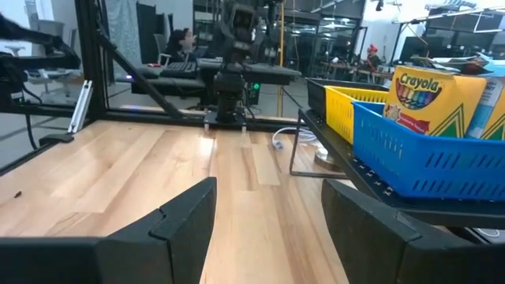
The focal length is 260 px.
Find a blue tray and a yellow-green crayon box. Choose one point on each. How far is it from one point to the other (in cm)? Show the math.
Blue tray: pixel (430, 166), depth: about 19.3 cm
Yellow-green crayon box: pixel (434, 97), depth: about 20.6 cm
Gap in the image plane: about 5.7 cm
Depth gap = 20.6 - 19.3 = 1.3 cm
Total distance = sqrt(gap in the image plane^2 + depth gap^2) = sqrt(5.7^2 + 1.3^2) = 5.8 cm
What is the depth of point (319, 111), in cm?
42.2
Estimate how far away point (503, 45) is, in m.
3.12
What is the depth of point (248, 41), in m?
0.56
